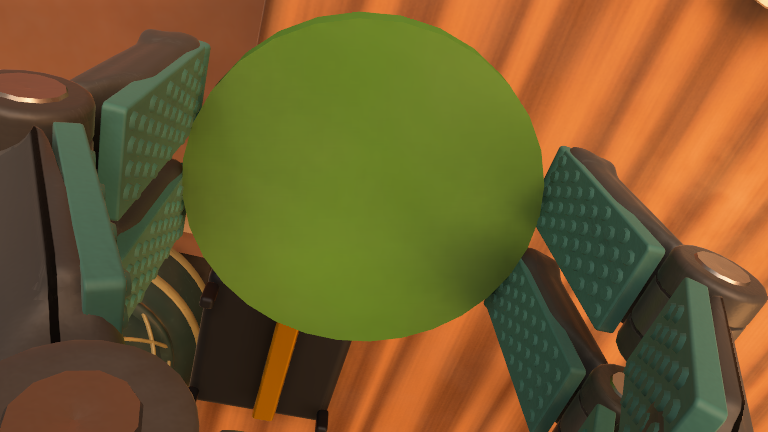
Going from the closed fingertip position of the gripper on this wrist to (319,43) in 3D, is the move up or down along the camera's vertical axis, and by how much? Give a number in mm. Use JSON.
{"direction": "up", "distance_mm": 34}

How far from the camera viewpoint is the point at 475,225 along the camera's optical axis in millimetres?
136

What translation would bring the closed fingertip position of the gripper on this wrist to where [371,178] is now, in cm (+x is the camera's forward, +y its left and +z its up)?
(0.0, -0.1, 0.8)

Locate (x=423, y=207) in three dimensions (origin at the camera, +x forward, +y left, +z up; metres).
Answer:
(0.133, -0.010, 0.002)

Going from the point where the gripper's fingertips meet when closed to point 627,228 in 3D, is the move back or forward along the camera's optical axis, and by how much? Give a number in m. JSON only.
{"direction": "back", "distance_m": 0.027}

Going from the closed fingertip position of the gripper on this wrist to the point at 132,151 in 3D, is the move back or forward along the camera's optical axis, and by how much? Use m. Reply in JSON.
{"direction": "back", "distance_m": 0.044}

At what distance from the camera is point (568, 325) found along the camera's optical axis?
121 millimetres

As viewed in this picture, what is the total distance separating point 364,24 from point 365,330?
81mm

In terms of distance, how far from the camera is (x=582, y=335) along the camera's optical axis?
0.12 m

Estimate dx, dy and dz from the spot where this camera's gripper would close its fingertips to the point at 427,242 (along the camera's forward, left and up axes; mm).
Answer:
(9, -15, -8)

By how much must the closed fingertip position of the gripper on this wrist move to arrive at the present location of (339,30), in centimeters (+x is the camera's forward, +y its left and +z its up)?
(-1.7, 0.5, 3.7)

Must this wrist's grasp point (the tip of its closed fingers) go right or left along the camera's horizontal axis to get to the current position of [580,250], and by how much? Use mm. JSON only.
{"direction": "right", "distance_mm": 45}

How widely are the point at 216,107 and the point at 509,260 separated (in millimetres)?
80

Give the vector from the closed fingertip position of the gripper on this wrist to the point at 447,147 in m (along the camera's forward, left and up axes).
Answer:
(-0.004, -0.019, 0.014)

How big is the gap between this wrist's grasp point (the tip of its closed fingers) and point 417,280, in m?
0.03

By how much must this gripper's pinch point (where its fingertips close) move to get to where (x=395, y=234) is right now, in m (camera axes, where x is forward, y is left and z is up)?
(0.007, -0.007, -0.006)

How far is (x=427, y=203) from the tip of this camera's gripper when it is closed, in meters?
0.01

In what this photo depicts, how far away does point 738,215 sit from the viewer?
0.41m

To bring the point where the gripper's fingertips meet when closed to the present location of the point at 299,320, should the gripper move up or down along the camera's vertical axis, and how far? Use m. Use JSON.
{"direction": "down", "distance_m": 0.030}

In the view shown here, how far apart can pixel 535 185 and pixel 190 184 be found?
81 mm
